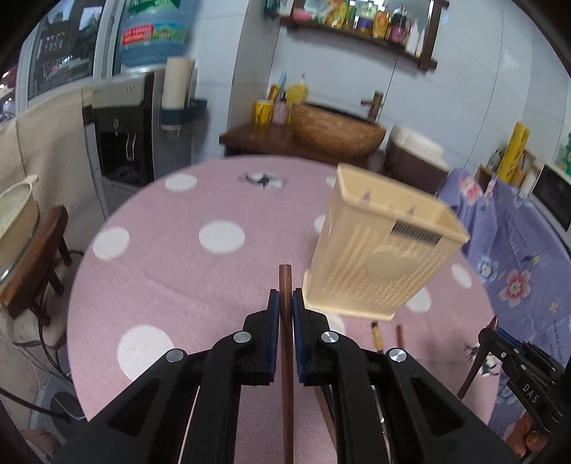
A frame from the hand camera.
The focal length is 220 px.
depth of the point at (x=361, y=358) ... 61 mm
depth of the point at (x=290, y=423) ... 98 mm
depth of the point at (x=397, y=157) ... 620 mm
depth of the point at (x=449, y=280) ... 343 mm
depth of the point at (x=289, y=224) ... 373 mm
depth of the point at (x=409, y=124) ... 880 mm
